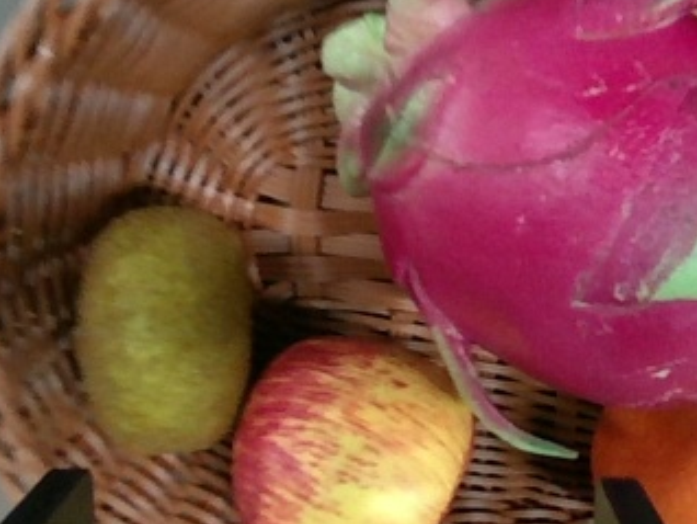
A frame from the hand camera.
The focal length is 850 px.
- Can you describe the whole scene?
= A woven basket holds a kiwi on the left, a red and yellow apple at the bottom, and a large pink dragon fruit at the upper right. Part of an orange, round fruit shows at the lower right. The dark tips of a gripper are visible at the two bottom corners.
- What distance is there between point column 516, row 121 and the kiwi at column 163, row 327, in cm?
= 10.2
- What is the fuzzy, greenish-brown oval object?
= It is a kiwi.
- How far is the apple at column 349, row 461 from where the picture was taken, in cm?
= 22.1
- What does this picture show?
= It shows a close-up view of several fruits in a brown woven basket, including a dragon fruit, a kiwi and an apple.
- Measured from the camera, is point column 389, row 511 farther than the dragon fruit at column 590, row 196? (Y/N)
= Y
